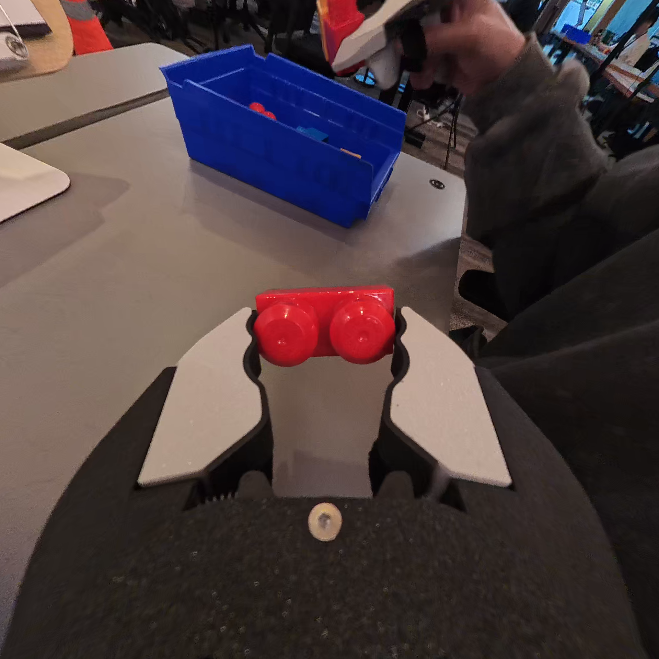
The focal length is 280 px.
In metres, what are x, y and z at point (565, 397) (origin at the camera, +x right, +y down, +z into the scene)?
(0.179, 0.052, 0.210)

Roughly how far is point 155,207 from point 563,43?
249.09 inches

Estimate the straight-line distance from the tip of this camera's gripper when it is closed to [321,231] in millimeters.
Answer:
282

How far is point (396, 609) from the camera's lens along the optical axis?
40 millimetres

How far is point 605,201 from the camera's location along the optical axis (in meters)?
0.280

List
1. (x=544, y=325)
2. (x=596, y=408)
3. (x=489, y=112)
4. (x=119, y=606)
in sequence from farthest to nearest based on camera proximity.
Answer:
(x=489, y=112) > (x=544, y=325) > (x=596, y=408) > (x=119, y=606)

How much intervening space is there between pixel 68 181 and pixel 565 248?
23.04 inches

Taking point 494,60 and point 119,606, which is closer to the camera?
point 119,606

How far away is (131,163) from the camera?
37.6 cm

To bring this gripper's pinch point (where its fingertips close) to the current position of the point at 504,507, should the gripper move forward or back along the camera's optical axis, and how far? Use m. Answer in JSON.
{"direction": "back", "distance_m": 0.089}

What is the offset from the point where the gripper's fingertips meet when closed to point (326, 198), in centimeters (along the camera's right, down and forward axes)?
(-0.3, -17.1, 23.7)

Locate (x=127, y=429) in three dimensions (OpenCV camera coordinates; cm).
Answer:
(-5.1, 2.5, 6.9)

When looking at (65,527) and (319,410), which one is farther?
(319,410)

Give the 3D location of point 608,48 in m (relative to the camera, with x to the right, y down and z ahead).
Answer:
(3.518, -3.535, 3.484)

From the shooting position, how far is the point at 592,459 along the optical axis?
0.182 meters

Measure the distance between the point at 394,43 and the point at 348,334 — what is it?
0.329 m

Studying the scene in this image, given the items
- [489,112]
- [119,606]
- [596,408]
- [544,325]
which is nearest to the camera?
[119,606]

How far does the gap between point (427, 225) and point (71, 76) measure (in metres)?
0.641

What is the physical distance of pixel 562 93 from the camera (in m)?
0.270

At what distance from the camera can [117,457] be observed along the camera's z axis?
0.063 m

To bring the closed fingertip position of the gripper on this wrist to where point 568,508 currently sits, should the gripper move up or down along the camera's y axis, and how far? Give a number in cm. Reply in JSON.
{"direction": "down", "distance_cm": 4.5}

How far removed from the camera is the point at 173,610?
4.0 centimetres

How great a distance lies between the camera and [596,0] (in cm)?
394.3

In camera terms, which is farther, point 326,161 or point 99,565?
point 326,161

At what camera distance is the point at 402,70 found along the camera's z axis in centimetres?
29.5

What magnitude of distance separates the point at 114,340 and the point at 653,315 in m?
0.427

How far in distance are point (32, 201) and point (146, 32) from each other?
11.039 feet
